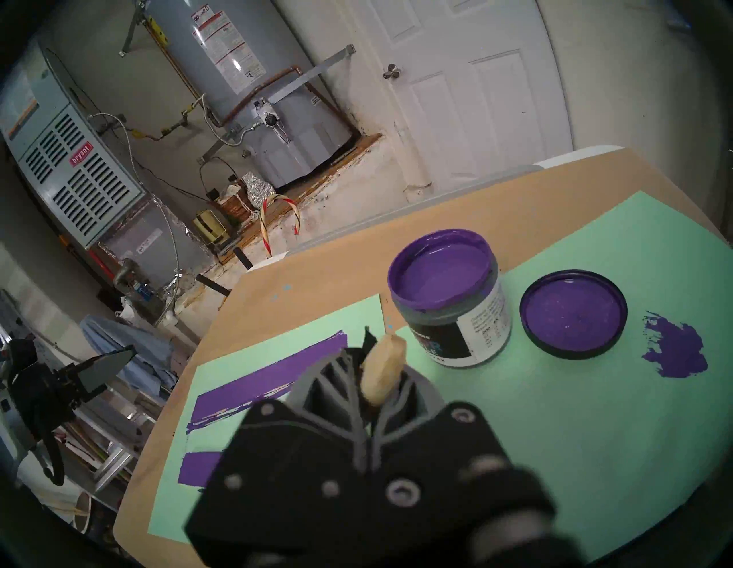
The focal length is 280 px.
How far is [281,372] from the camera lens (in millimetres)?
287

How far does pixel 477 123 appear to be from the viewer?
112.6cm

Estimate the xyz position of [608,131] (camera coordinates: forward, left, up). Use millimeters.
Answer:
(710, -758, 448)

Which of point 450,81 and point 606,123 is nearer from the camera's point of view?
point 606,123

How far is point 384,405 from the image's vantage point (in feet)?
0.284

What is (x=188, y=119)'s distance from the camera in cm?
160.2

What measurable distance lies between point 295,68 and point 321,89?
281 millimetres

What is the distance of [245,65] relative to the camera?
1.200 meters

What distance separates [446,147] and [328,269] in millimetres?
1244

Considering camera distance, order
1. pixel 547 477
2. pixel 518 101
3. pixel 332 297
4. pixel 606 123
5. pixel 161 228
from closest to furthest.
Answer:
pixel 547 477 < pixel 332 297 < pixel 606 123 < pixel 518 101 < pixel 161 228

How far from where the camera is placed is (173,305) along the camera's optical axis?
4.137 ft

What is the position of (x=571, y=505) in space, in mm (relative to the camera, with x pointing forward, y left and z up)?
(110, -108, -119)

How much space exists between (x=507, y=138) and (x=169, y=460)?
1374 mm

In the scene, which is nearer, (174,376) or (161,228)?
(174,376)

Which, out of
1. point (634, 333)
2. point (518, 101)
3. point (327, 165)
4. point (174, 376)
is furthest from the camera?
point (327, 165)

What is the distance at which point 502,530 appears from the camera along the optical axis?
41 mm

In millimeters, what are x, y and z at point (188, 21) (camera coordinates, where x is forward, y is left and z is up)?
(1026, 841, 1219)

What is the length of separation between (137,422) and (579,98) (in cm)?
211.0

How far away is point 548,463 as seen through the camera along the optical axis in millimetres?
132

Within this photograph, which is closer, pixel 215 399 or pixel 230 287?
pixel 215 399

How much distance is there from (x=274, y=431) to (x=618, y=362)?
199 millimetres

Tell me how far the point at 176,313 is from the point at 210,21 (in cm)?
139.6

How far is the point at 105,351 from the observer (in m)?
0.848
